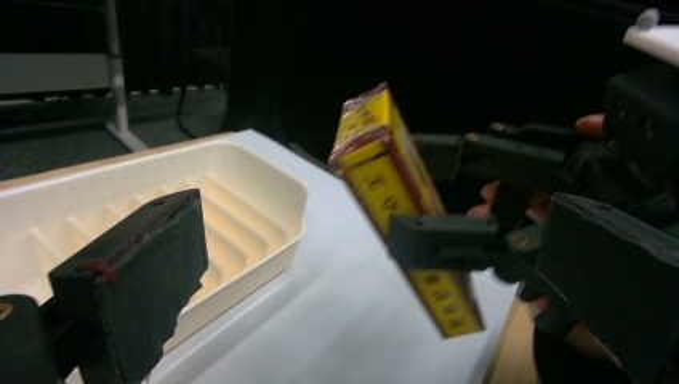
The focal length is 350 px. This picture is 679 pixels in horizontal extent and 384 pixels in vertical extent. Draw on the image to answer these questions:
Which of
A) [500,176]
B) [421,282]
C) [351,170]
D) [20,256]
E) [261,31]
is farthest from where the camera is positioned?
[261,31]

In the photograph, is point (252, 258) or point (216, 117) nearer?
point (252, 258)

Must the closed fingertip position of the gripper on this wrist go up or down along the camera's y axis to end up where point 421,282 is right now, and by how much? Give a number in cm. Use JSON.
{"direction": "down", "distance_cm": 3.3}

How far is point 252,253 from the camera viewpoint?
31.6cm

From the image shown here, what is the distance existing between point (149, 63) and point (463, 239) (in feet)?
8.098

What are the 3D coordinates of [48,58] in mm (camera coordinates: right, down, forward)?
(-1193, -551, 1416)

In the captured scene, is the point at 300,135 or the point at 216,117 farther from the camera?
the point at 216,117

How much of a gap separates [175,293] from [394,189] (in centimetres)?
8.2

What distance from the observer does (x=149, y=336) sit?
0.067 meters

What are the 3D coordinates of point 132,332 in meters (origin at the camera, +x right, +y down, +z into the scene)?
(-0.037, 0.025, 0.061)

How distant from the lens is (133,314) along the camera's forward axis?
6.1cm

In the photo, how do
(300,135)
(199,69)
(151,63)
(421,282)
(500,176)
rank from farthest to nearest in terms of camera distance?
(199,69) > (151,63) > (300,135) > (500,176) > (421,282)

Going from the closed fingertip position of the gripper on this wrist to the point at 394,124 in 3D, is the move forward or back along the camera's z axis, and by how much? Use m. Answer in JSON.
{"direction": "forward", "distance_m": 0.027}

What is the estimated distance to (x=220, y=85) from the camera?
260.9 cm

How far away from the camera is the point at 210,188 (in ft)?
1.211

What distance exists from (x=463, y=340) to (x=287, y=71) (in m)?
1.355

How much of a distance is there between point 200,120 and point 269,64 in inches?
31.74

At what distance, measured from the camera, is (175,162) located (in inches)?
13.90

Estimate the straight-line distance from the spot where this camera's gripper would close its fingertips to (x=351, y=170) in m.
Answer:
0.020

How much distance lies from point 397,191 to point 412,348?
9.95 inches

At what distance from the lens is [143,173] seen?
329 millimetres

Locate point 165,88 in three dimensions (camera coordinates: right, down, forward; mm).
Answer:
(-1142, -682, 2272)

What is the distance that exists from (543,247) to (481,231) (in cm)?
3.2

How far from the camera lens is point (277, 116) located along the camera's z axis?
1.611 m

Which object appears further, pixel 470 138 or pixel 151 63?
pixel 151 63

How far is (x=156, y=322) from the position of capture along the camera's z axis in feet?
0.225

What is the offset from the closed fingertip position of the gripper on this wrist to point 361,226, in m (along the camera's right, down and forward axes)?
(0.020, 0.039, 0.363)
